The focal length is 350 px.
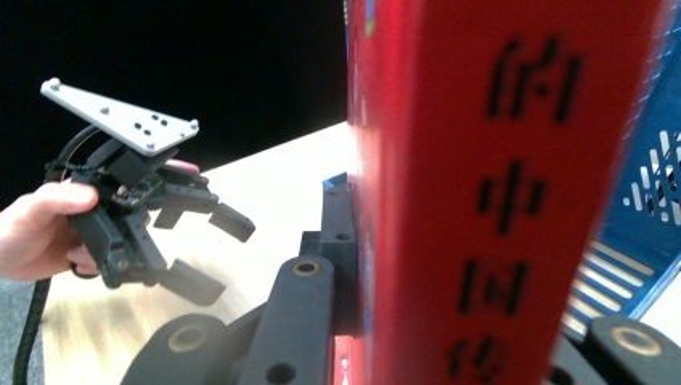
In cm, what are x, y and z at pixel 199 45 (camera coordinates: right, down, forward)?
(-24.6, -25.7, 61.0)

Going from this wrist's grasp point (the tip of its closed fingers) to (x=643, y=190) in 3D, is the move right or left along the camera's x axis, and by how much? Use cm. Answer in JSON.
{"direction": "right", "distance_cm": 29.3}

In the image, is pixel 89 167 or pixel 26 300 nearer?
pixel 89 167

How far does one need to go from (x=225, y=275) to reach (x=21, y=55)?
18.00 inches

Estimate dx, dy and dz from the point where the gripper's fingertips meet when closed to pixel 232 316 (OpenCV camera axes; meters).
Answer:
(-0.111, 0.112, 0.216)

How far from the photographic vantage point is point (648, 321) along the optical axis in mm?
308

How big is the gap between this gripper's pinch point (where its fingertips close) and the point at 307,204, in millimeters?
361

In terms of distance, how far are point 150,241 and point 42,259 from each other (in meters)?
0.111

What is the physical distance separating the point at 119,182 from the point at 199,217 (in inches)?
8.75

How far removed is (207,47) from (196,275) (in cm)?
50.9

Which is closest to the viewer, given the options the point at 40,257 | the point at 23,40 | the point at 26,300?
the point at 40,257

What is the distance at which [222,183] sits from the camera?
0.522 meters

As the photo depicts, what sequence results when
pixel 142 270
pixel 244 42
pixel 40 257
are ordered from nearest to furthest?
pixel 142 270
pixel 40 257
pixel 244 42

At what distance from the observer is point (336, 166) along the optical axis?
0.551 m

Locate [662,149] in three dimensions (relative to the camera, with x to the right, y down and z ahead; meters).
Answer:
(0.299, -0.039, 0.322)

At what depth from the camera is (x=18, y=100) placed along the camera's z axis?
1.717 ft

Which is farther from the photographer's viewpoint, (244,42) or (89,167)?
(244,42)

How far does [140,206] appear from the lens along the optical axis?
10.24 inches

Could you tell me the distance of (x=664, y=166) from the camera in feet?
1.066

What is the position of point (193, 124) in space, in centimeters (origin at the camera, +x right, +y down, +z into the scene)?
(-11.2, -5.2, 26.7)

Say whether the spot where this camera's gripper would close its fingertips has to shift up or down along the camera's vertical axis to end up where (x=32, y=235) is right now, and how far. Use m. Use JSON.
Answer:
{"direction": "down", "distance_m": 0.024}

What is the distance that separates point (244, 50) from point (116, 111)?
0.469m

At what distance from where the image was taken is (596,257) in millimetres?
369

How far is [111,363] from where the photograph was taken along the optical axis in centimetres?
29.6

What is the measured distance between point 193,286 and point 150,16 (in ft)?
1.664

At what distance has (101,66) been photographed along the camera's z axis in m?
0.554

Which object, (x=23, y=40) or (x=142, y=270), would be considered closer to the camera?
(x=142, y=270)
